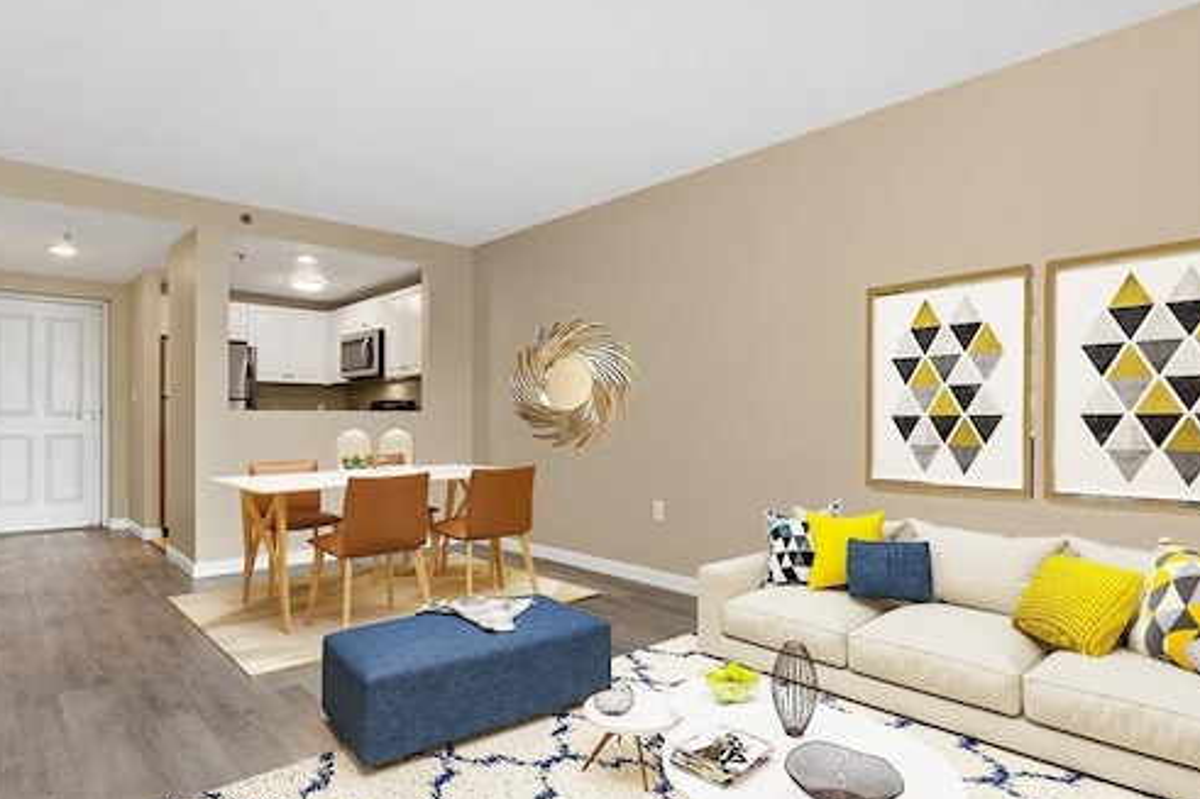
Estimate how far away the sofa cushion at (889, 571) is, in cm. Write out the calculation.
Opposite edges: (847, 571), (932, 571)
True size ≈ 35.5 cm
Size in pixels = 932 − 847 = 85 px
Focal length ≈ 730 px
Depth = focal length × true size / size in pixels = 730 × 35.5 / 85 = 304.9 cm
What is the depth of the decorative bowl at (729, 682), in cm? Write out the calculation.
Opposite edges: (704, 677), (761, 677)
True size ≈ 16.8 cm
Size in pixels = 761 − 704 = 57 px
Depth = focal length × true size / size in pixels = 730 × 16.8 / 57 = 215.2 cm
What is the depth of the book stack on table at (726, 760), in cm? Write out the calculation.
Opposite edges: (668, 759), (773, 748)
True size ≈ 25.8 cm
Size in pixels = √((773 − 668)² + (759 − 748)²) = 106 px
Depth = focal length × true size / size in pixels = 730 × 25.8 / 106 = 177.7 cm
